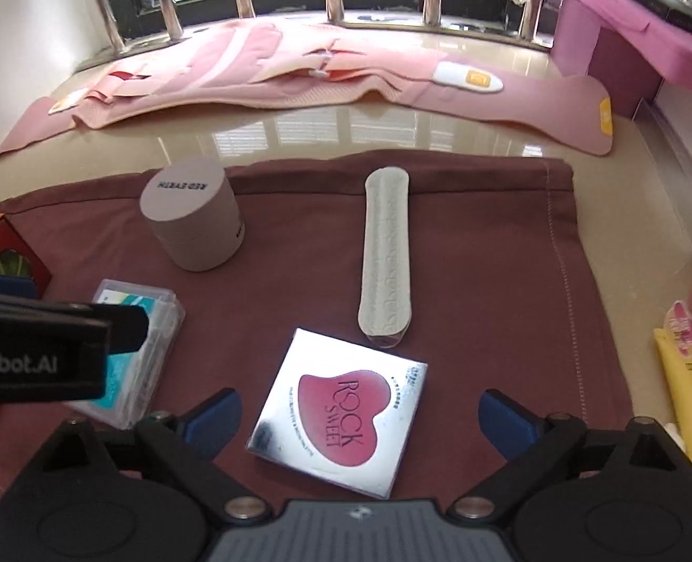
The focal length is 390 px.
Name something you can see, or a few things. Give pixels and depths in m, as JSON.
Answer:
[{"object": "red heart", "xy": [341, 415], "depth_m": 0.164}]

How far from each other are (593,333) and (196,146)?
1.102ft

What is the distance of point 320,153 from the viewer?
29.2 centimetres

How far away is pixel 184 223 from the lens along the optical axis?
200 mm

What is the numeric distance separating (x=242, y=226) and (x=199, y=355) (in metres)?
0.087

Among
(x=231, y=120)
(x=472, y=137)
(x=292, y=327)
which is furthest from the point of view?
(x=231, y=120)

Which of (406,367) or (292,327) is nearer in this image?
(406,367)

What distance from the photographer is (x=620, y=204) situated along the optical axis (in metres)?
0.251

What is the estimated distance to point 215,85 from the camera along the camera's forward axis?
1.177ft

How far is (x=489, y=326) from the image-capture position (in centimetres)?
19.8

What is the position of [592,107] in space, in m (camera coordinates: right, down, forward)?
(0.236, -0.173, 0.298)

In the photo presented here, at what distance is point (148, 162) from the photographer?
0.312 m

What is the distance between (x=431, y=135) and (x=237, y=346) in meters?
0.221

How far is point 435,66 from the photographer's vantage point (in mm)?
360

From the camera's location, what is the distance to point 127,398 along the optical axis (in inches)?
6.61

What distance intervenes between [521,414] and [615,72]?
15.31 inches

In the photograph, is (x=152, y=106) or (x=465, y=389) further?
(x=152, y=106)

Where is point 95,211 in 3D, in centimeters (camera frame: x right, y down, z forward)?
(-20.5, -6.0, 26.9)
